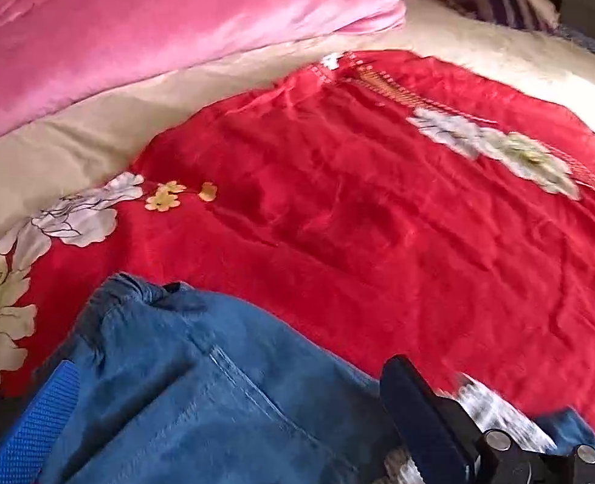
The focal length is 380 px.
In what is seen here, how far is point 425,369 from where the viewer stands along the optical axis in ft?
0.641

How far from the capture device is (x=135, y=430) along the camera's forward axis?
0.428ft

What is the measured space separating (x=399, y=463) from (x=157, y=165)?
0.305 metres

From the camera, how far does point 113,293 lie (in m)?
0.161

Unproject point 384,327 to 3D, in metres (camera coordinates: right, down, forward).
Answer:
(0.052, 0.049, 0.214)

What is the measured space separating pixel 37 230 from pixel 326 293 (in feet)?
0.759

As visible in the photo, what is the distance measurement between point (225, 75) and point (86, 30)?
0.234 metres

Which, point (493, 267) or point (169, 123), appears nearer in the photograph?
point (493, 267)

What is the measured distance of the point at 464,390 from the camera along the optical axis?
15.1 cm

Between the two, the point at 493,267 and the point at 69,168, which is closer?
the point at 493,267

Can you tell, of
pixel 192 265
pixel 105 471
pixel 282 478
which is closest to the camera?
pixel 105 471

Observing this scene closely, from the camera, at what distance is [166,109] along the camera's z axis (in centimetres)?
42.1

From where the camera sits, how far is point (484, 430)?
0.138 m

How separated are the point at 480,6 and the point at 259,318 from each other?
4.509 feet

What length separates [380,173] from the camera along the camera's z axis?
299 millimetres

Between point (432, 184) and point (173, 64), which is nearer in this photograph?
point (432, 184)

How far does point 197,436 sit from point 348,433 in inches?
2.74

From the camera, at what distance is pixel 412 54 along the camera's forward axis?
1.834ft

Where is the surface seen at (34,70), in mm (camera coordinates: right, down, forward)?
(-376, -268, 416)

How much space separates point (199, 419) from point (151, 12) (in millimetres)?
583

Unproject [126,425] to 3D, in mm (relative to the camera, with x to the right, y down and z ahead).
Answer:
(-69, 77, 131)

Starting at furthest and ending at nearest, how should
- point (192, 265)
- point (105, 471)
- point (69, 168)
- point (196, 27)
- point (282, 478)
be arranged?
point (196, 27) → point (69, 168) → point (192, 265) → point (282, 478) → point (105, 471)

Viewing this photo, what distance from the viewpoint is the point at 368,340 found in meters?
0.208
